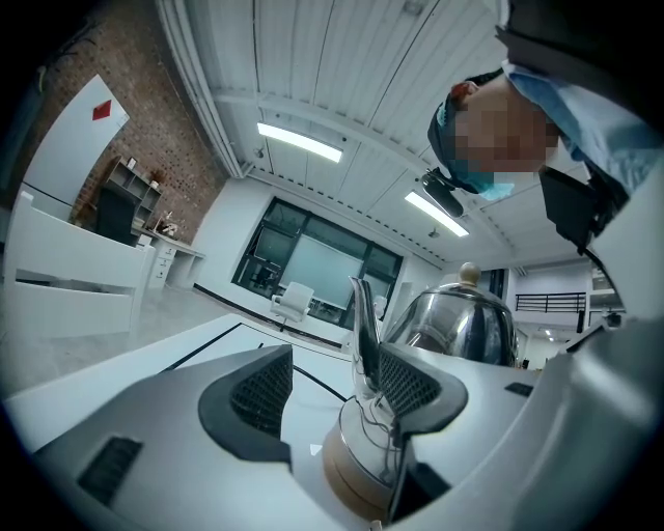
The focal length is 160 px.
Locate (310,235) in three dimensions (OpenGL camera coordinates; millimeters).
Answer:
(-573, 733, -3599)

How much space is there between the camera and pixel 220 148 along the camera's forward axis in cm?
198.9

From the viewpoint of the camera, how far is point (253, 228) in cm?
311.7

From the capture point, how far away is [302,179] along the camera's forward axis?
3.023 metres

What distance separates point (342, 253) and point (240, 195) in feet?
8.974

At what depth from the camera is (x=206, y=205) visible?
2658 mm

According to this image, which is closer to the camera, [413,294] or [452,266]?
[413,294]

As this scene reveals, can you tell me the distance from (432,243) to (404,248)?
69.3 cm

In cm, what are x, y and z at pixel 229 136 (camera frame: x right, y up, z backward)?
(-203.7, 253.6, -215.5)

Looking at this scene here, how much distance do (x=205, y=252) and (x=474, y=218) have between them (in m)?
4.869

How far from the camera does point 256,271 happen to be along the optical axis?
3.223 metres

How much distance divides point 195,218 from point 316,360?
3.691m

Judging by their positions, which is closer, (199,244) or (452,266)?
(199,244)

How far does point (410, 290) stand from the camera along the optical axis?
10.381ft

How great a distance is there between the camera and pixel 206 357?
188 mm

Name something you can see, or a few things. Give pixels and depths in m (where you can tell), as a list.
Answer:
- white office chair [296, 302]: 2.421 m
- brick wall [166, 155]

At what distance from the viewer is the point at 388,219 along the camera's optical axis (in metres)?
3.276

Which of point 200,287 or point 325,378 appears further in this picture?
point 200,287
